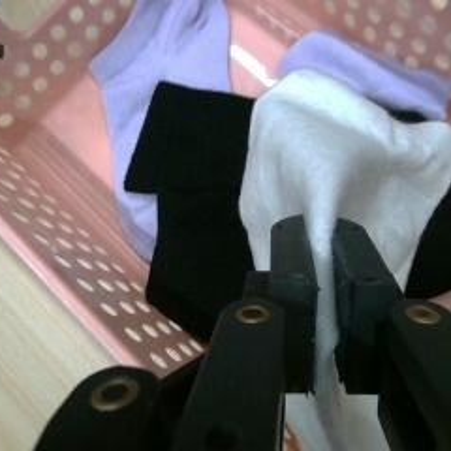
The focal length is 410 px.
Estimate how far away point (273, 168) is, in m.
0.141
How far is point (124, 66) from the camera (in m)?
0.262
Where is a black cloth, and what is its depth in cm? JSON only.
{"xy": [190, 155], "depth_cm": 23.6}
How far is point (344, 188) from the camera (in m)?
0.114
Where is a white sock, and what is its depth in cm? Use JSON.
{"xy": [356, 166], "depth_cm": 12.0}
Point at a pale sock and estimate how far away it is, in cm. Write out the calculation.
Pixel: (401, 87)
Opposite edges: (292, 49), (447, 95)
Apparent span = √((447 − 292)² + (95 − 49)²) = 162 px
Actual span ≈ 9.1 cm
Distance from the camera = focal length × actual span ÷ apparent span = 410 × 9.1 ÷ 162 = 23.0 cm
